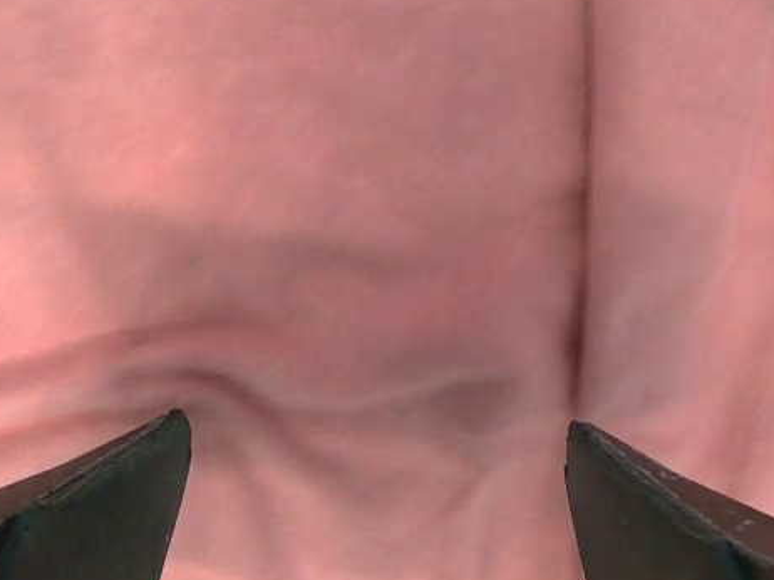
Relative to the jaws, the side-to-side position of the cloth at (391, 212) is 0.3 cm to the right.
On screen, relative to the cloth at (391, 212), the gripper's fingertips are lower.
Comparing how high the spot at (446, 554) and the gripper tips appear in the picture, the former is lower.
